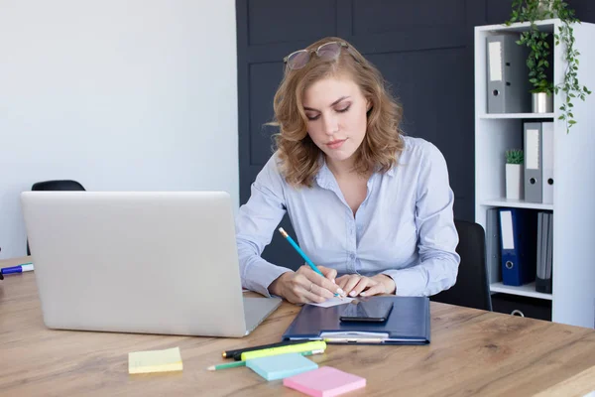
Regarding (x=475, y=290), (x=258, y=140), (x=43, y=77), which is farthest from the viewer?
(x=258, y=140)

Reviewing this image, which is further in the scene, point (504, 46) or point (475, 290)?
point (504, 46)

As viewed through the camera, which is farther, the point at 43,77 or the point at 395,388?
the point at 43,77

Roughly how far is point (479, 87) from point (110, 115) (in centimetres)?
199

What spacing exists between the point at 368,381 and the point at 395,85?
3.13 meters

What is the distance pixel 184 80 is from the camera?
4.54 metres

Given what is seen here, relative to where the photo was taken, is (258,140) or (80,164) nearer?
(80,164)

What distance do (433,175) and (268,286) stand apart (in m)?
0.58

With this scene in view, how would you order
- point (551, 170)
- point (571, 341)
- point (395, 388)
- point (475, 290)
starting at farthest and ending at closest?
point (551, 170) → point (475, 290) → point (571, 341) → point (395, 388)

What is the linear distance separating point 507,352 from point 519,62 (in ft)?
7.79

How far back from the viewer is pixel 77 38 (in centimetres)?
396

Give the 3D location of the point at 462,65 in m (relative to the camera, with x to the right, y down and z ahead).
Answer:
(0.84, -0.68, 3.84)

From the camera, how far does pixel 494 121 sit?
3475mm

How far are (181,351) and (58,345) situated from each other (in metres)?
0.25

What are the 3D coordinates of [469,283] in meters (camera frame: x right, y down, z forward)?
(0.47, 0.23, 2.04)

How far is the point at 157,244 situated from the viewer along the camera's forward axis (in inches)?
53.6

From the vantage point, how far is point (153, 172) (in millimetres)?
4391

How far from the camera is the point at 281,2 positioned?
4.64 m

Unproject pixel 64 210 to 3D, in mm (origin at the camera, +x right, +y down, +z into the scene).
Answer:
(-434, 23, 1404)

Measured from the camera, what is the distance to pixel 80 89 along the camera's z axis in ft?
13.1

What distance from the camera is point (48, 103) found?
383cm

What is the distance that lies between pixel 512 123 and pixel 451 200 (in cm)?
167

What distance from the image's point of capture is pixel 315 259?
2.10 metres
